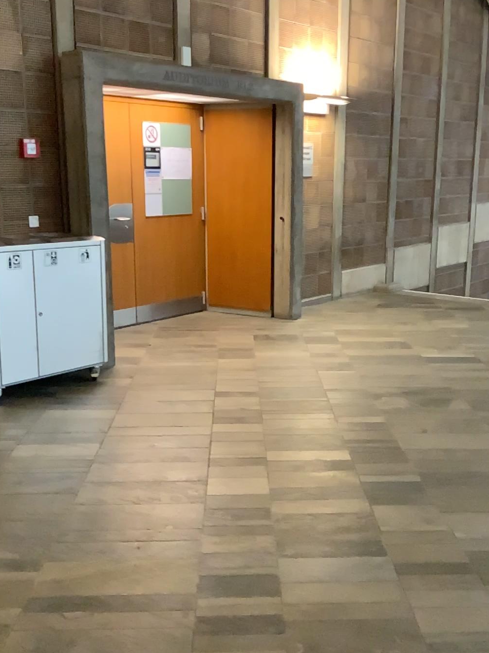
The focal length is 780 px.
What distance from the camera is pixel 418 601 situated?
8.93ft

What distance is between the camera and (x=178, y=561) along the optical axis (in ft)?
9.92

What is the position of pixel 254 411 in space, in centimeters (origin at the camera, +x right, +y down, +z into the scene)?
(6, 53, 480)

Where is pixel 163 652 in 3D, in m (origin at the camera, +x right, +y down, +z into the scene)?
(-0.26, 1.04, 2.46)

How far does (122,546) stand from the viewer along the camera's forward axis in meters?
3.15

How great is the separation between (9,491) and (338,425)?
1874mm

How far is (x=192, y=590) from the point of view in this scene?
111 inches

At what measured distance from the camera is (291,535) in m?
3.22

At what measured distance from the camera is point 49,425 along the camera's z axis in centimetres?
458

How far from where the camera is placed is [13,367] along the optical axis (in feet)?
16.3

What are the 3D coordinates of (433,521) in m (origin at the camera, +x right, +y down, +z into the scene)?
(0.83, 0.85, 3.35)

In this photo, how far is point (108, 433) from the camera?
14.6 ft

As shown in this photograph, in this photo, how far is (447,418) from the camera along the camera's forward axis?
466 cm
